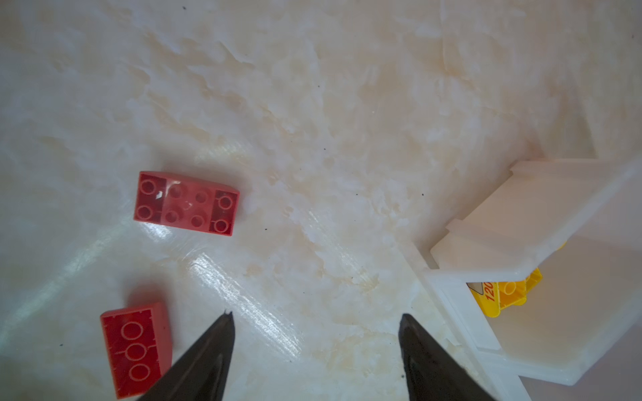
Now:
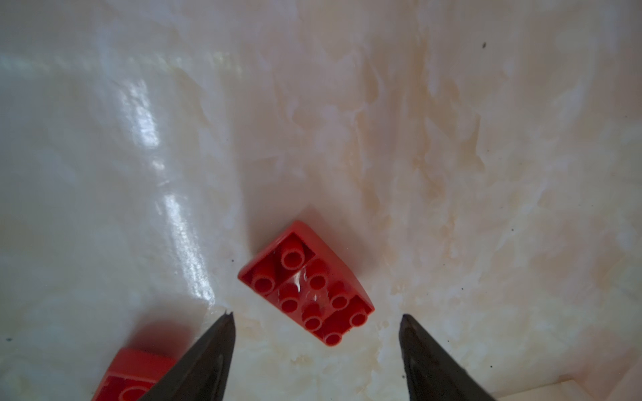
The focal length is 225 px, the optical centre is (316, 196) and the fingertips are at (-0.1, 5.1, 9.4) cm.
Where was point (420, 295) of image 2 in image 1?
[296, 172]
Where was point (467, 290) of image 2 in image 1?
[331, 147]
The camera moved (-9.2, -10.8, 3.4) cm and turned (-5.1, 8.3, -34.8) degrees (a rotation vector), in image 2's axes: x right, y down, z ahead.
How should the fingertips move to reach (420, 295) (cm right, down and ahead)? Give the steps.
Same point in image 1: (296, 172)
Lens distortion: small
With the camera's turn undone = (296, 172) rotated by (5.1, -8.3, 34.8) degrees = (288, 135)
Parallax in y = 135 - 295 = -160 px
Pixels from centre = 135 - 196 = -61 px
Depth = (focal length * move down - pixels from centre * move ahead) / parallax = (225 * (-10.8) - (-61) * 3.4) / (-160) = (-2430 - (-207.4)) / (-160) = -2222.6 / (-160) = 13.9 cm
Right of the camera ~ 6.5 cm
Down from the camera ~ 5.8 cm
From the fingertips = (right, down, depth) - fingertips = (6.5, 5.8, 13.9) - (-0.1, 5.1, 9.4) = (6.6, 0.7, 4.5) cm
Between the fingers? no
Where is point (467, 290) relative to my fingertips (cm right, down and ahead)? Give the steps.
Same point in image 1: (331, 147)
Lens distortion: small
With the camera's turn undone = (331, 147) rotated by (5.1, -8.3, 34.8) degrees = (332, 135)
Parallax in y = 135 - 290 = -155 px
Pixels from centre = 135 - 196 = -61 px
Depth = (focal length * move down - pixels from centre * move ahead) / parallax = (225 * (-10.8) - (-61) * 3.4) / (-155) = (-2430 - (-207.4)) / (-155) = -2222.6 / (-155) = 14.3 cm
Right of the camera ~ 9.6 cm
Down from the camera ~ 5.6 cm
From the fingertips = (right, down, depth) - fingertips = (9.6, 5.6, 14.3) - (-0.1, 5.1, 9.4) = (9.7, 0.5, 4.9) cm
Between the fingers? no
